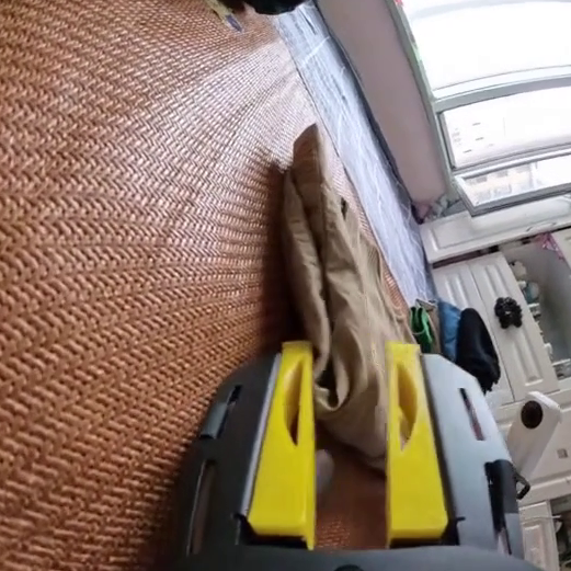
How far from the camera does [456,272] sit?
3214 millimetres

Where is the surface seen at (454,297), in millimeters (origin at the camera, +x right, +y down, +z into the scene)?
(1809, 83, 3006)

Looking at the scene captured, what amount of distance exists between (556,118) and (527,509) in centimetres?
509.4

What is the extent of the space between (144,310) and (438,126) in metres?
4.51

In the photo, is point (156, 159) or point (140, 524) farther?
point (156, 159)

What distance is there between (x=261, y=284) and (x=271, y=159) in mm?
253

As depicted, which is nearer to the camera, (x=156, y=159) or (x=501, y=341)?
(x=156, y=159)

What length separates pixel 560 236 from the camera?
2703mm

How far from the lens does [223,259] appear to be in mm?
292

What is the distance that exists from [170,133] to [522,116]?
5.10 m

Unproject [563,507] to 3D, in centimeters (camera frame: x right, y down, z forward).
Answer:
(289.6, 229.3, 176.0)

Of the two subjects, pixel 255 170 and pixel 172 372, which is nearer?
pixel 172 372

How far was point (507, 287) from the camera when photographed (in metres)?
2.74

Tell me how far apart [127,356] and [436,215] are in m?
4.46

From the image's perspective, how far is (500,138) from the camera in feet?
11.80

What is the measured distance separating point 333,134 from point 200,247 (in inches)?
39.96

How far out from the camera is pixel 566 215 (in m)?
2.71

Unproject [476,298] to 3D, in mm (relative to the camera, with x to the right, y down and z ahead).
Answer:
(2019, 80, 2881)

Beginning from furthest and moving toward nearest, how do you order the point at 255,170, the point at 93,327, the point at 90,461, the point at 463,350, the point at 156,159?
the point at 463,350
the point at 255,170
the point at 156,159
the point at 93,327
the point at 90,461

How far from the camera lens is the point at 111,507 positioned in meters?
0.12

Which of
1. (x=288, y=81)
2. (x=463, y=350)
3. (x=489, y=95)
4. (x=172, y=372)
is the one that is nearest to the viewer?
(x=172, y=372)

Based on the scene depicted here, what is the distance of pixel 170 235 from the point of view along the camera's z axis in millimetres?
238

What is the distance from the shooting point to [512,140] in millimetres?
3554
